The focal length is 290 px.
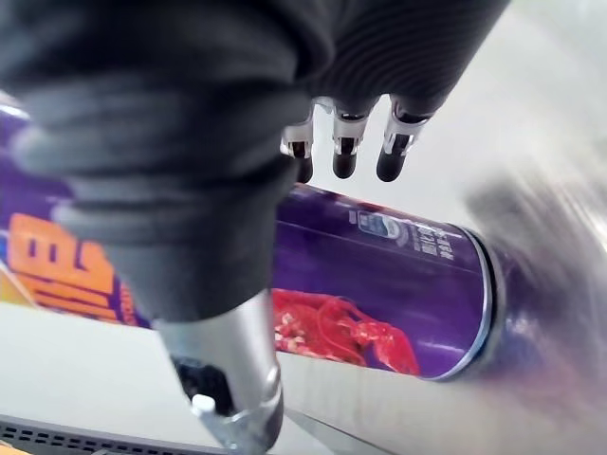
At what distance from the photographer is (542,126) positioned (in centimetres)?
21.2

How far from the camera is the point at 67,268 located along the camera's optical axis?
133 millimetres

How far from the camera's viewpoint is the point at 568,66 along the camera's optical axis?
0.21 meters

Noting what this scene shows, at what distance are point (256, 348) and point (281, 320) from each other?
7.1 cm

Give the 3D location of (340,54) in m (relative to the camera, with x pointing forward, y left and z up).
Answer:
(0.070, -0.011, 0.045)

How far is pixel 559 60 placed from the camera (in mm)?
212

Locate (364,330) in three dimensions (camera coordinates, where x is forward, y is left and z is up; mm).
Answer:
(151, -36, -49)

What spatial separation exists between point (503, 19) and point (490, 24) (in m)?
0.29

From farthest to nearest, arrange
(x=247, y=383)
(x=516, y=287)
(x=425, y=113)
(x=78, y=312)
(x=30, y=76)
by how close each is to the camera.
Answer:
(x=516, y=287) > (x=78, y=312) > (x=425, y=113) > (x=247, y=383) > (x=30, y=76)

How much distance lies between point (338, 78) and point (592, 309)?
7.87 inches

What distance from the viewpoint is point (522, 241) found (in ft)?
0.67

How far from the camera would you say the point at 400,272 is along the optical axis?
14.8cm

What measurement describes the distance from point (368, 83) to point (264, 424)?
0.11m

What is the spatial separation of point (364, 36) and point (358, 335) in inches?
5.14

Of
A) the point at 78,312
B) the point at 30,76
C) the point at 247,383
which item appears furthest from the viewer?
the point at 78,312

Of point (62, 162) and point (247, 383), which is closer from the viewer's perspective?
point (62, 162)

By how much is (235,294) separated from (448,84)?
8.6 cm

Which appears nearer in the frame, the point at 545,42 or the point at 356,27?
the point at 356,27

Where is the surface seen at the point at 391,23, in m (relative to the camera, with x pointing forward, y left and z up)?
(0.063, -0.021, 0.047)

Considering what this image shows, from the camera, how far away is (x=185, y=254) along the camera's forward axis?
6.1 cm

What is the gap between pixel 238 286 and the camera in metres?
0.07

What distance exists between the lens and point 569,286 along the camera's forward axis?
175 mm

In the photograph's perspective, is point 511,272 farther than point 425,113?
Yes
